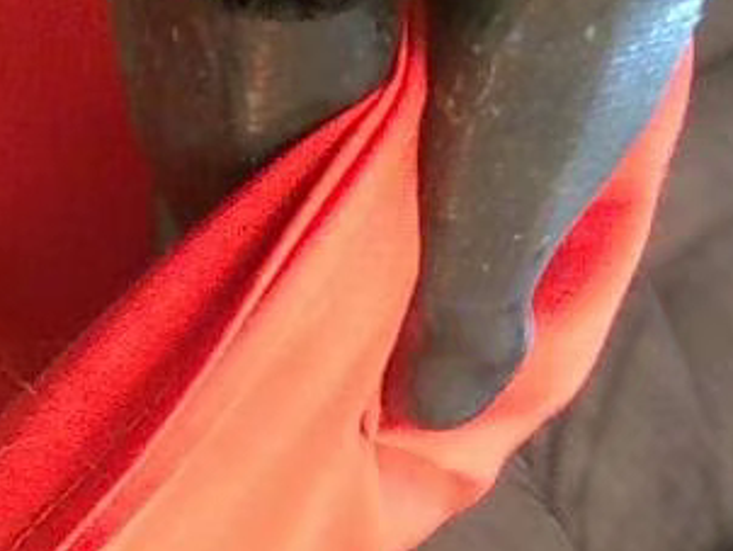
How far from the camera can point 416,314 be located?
73 mm

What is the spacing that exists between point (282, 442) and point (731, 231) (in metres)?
0.718

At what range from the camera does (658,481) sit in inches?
25.84

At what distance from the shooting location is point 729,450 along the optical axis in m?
0.667

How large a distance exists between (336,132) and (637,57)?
0.018m

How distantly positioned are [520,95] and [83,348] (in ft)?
0.099

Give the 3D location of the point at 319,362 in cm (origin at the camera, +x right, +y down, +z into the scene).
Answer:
(-0.3, 0.6, 6.7)

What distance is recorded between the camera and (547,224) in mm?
65

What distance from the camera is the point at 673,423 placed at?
26.42 inches

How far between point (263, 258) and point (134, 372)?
1.1 cm

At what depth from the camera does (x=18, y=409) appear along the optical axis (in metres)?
0.058

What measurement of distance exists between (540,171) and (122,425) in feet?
0.100

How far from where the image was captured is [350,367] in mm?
71

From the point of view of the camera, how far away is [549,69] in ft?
0.193

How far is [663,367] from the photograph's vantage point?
685 millimetres

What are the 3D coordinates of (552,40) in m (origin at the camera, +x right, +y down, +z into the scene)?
(0.010, -0.013, 0.058)

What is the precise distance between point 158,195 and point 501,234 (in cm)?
2.3

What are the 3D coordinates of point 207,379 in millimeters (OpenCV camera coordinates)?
(-10, 7, 60)
